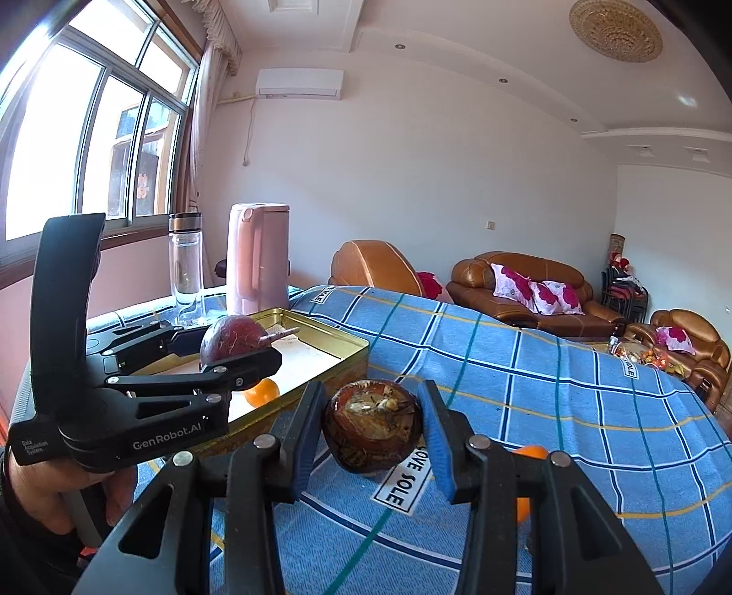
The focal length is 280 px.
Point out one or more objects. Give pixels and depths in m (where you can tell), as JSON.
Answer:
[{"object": "blue checked tablecloth", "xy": [572, 389], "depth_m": 0.333}, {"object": "small orange mandarin", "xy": [262, 392]}, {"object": "shallow gold metal tin", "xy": [352, 347]}]

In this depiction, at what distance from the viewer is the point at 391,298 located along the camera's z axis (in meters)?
0.55

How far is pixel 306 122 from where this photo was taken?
2096mm

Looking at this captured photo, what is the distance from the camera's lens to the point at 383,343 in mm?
471

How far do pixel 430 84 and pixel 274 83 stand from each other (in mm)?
1534

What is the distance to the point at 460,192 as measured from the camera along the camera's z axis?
8.379 feet

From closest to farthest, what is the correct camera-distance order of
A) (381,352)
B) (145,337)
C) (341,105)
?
(145,337) → (381,352) → (341,105)

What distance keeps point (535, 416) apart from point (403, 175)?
8.435ft

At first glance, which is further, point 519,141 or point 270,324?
point 519,141

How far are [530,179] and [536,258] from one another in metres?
0.94

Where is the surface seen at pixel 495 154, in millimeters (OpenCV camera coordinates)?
(1360, -1736, 2454)

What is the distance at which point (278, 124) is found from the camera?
2.05m

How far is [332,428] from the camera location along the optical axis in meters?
0.10

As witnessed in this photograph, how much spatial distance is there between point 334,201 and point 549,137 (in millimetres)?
2813

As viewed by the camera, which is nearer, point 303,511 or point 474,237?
point 303,511

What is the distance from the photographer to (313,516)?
0.565 ft

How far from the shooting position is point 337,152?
2255mm

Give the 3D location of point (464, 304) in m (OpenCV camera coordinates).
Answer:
(0.819, -0.095, 2.323)
